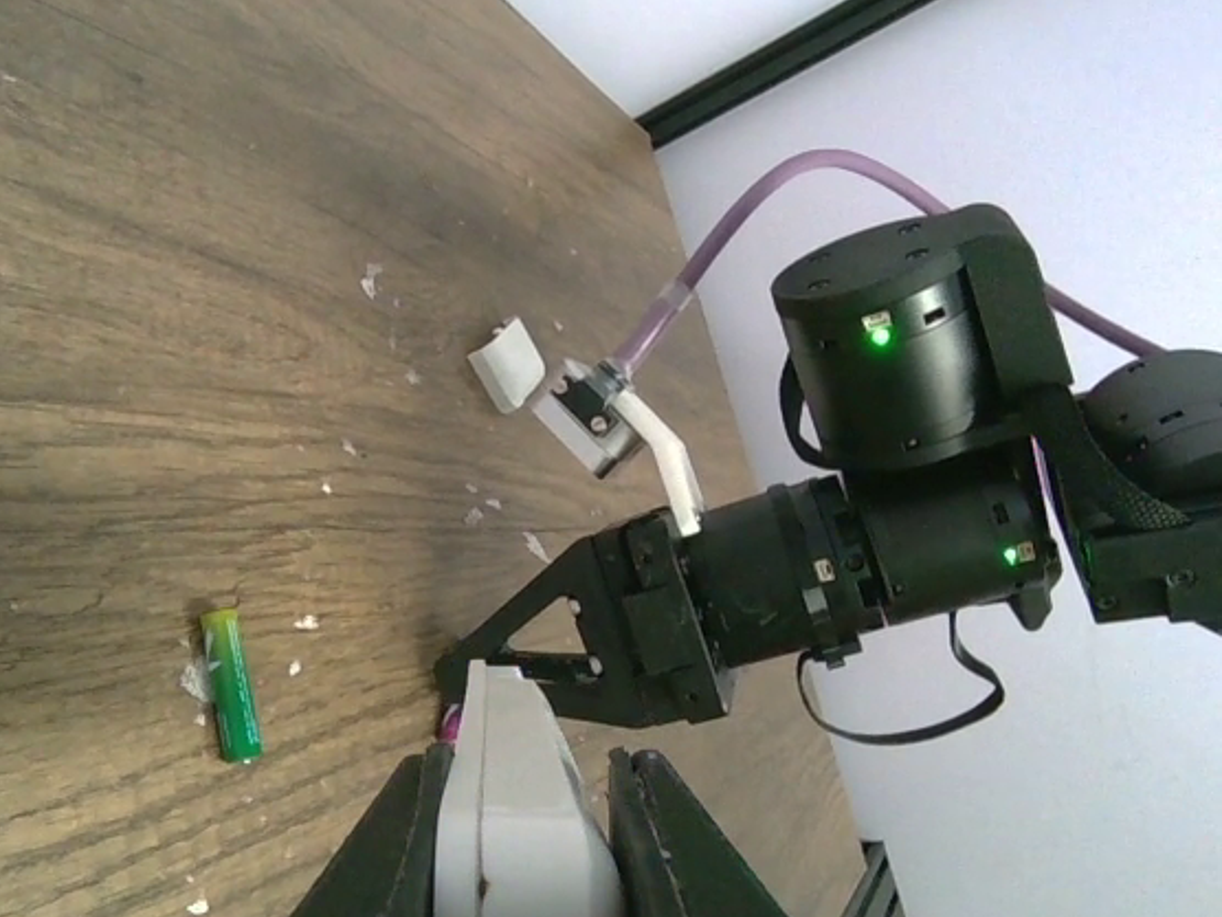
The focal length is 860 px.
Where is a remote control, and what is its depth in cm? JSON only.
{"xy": [519, 863], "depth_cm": 6.9}
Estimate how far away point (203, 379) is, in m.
0.279
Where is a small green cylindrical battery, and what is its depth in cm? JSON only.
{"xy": [229, 685], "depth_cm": 24.2}
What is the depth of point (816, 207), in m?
0.819
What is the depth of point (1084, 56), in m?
0.713
